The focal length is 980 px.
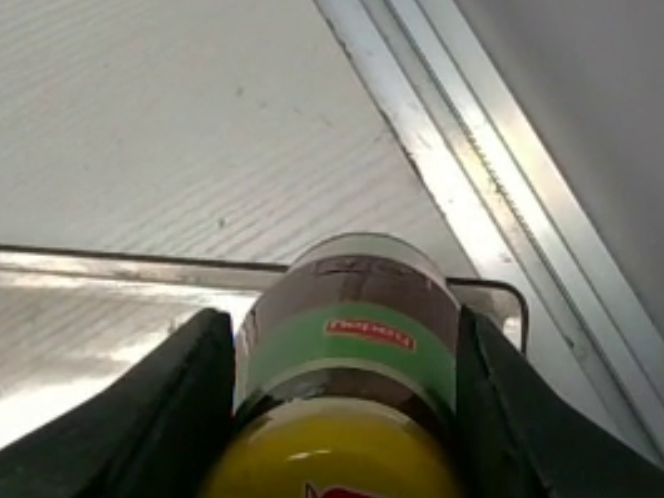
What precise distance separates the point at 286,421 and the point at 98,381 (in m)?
0.26

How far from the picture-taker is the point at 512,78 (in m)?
0.38

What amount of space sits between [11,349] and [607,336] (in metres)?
0.22

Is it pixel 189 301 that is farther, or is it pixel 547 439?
pixel 189 301

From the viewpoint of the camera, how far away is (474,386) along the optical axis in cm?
11.5

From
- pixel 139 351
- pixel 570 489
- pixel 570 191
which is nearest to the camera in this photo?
pixel 570 489

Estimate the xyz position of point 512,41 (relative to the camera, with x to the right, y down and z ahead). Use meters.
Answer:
(0.068, -0.079, 0.366)

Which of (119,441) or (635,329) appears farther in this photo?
(635,329)

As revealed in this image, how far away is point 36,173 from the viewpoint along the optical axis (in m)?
0.36

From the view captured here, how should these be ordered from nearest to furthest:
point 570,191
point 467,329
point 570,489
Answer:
1. point 570,489
2. point 467,329
3. point 570,191

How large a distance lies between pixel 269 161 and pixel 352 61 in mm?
49

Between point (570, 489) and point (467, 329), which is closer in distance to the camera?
point (570, 489)

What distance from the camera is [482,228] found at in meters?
0.36

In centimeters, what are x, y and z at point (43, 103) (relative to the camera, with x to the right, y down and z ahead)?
(-10.5, -5.3, 36.5)

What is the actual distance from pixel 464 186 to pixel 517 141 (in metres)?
0.03

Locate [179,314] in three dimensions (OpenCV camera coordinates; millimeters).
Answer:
(-54, 23, 353)

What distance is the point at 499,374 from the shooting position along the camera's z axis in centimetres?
11.6

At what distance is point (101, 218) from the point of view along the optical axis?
35.9cm

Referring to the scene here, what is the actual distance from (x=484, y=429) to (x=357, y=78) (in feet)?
0.89

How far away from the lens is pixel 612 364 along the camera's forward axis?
36.6 centimetres

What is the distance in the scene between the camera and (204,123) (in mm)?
362

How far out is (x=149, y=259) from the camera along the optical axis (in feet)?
1.17
